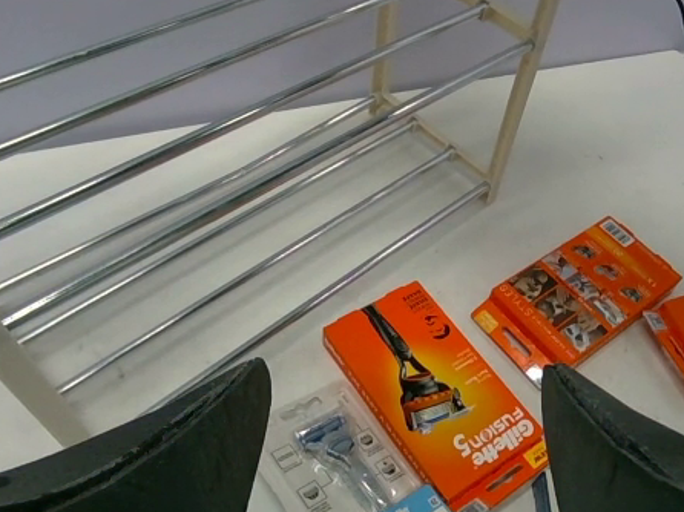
**Which side edge of the frame is the orange pack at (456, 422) closest to: right or left?**
right

**If this photo were flipped left-to-right, on which side would the orange pack appear, right or left?**
left

